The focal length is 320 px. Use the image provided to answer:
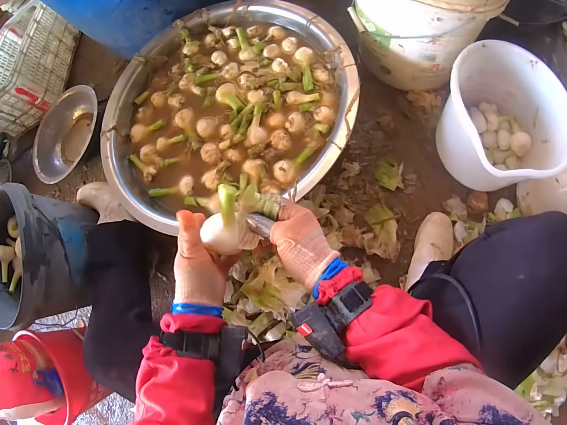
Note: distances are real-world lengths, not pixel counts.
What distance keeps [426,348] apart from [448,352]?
1.05 inches

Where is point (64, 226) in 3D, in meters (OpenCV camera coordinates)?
(-0.483, 0.018, 0.579)

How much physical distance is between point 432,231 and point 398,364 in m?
0.406

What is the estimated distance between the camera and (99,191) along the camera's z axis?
739 mm

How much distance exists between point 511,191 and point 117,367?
0.976 meters

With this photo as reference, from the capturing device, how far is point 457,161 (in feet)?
1.856

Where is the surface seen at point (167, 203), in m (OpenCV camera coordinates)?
(-0.248, -0.023, 0.650)

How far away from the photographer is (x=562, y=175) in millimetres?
431

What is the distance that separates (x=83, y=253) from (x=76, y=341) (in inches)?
9.67

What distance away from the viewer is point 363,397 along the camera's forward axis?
0.246 metres

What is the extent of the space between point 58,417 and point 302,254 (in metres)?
0.780

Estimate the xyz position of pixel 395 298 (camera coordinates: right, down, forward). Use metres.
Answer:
(0.131, 0.097, 0.341)

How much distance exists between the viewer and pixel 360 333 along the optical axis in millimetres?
321

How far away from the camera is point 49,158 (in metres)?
0.878

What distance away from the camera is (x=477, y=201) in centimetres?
64.6

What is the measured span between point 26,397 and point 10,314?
207 millimetres

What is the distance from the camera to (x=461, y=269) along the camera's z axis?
0.316 meters

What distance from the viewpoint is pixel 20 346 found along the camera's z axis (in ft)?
1.721
